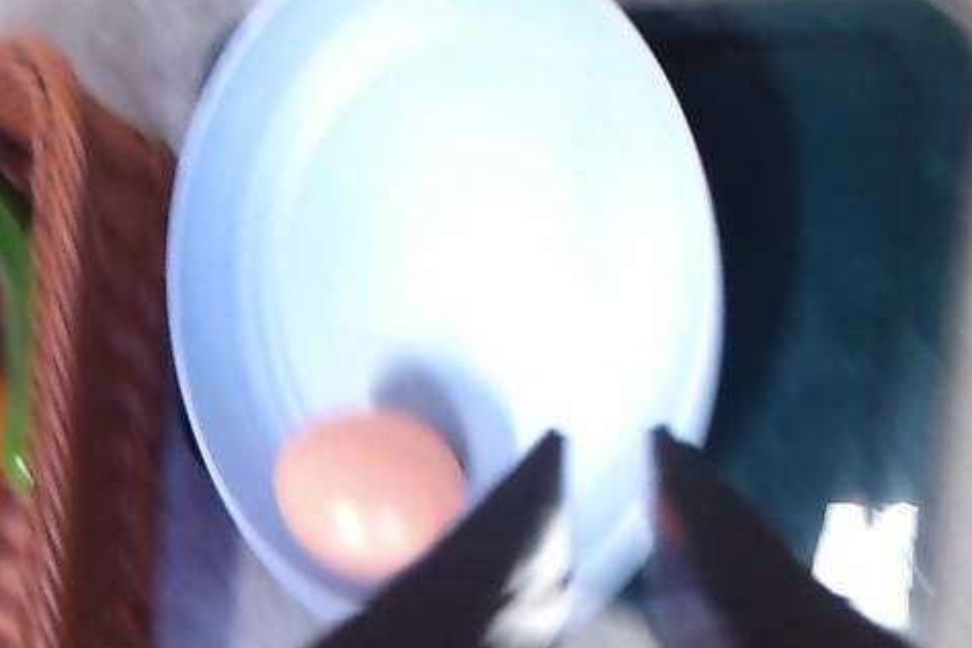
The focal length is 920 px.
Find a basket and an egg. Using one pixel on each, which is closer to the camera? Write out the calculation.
Basket: at (56, 624), depth ≈ 30.0 cm
Egg: at (370, 487), depth ≈ 24.7 cm
Compare the depths: 24.7 < 30.0
Closer to the camera: egg
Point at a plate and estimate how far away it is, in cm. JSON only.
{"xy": [443, 214], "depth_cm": 27.7}
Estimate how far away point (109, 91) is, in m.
0.38
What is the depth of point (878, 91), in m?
0.21
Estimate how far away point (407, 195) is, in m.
0.28
